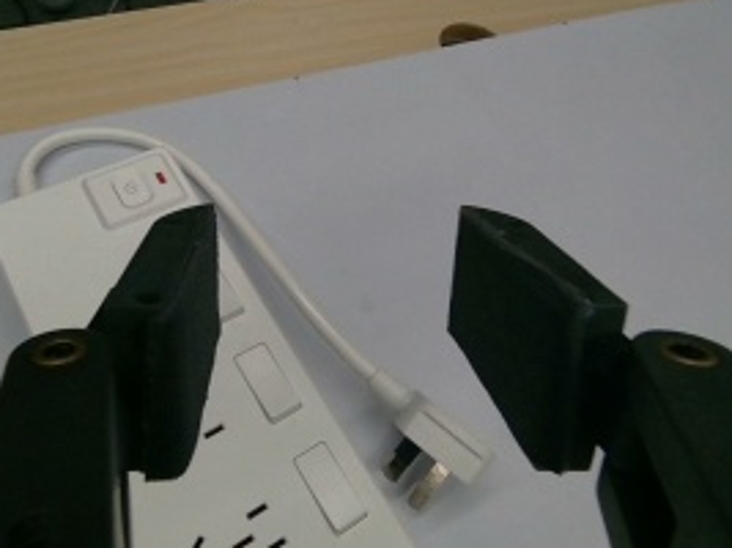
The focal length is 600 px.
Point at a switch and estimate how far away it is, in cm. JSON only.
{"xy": [341, 508], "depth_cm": 20.6}
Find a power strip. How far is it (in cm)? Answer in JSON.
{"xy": [272, 511], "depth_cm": 20.5}
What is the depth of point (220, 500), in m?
0.205
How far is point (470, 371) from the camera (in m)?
0.266
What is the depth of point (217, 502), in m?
0.204
